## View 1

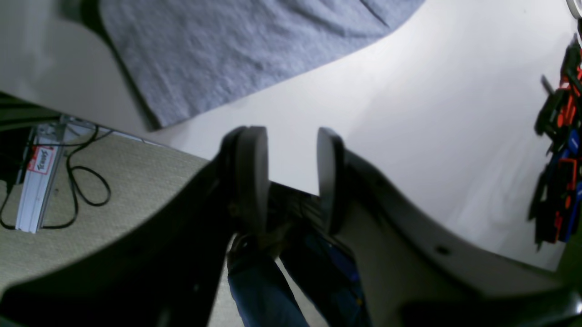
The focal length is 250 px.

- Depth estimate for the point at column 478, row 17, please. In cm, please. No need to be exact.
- I'd say 33 cm.
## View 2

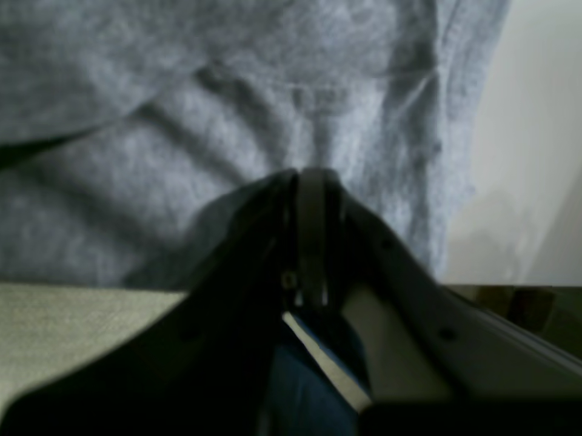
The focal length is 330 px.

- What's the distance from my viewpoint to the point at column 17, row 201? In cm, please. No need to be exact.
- It's roughly 8 cm from the lens.
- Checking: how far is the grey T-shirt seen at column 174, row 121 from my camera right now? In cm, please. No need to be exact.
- Its depth is about 9 cm.
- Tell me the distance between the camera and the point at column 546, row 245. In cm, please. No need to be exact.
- Somewhere near 25 cm.
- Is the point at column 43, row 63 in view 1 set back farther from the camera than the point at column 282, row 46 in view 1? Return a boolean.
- False
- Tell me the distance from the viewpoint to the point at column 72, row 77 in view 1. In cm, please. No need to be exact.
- Maybe 17 cm.
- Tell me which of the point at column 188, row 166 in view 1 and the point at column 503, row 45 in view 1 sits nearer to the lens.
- The point at column 503, row 45 in view 1 sits closer.
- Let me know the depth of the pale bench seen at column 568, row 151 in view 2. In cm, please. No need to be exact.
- It's 22 cm away.
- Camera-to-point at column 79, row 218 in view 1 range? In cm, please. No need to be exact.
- That's 84 cm.
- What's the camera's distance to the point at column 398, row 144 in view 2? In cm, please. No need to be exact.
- About 14 cm.
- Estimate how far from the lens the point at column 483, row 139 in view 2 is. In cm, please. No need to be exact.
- 16 cm or so.
